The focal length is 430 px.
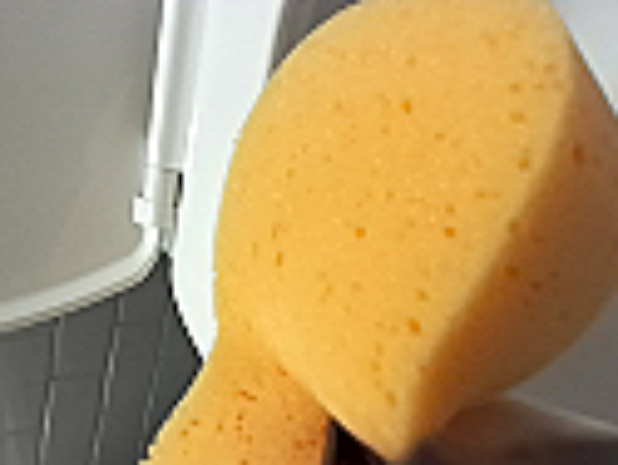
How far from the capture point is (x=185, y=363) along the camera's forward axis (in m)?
0.771

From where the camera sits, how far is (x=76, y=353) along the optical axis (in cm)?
62.9

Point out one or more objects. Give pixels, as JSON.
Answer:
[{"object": "sponge", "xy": [422, 225]}]

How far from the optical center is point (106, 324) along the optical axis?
64.4 centimetres

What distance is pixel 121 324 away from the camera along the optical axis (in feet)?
2.166

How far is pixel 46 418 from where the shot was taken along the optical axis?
632mm

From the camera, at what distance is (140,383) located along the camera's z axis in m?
0.723

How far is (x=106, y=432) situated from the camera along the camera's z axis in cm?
71.1

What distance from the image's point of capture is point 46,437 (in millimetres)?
643
